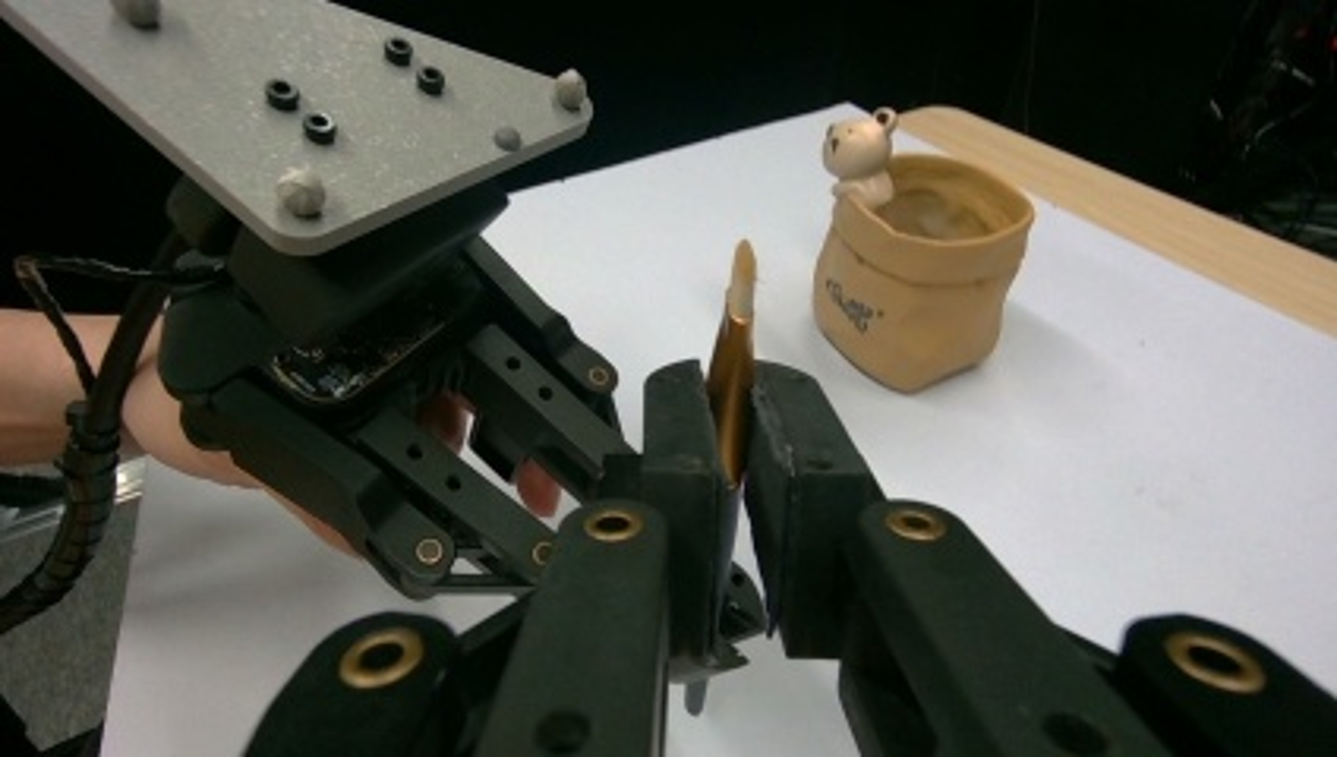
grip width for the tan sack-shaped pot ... 7.6 centimetres
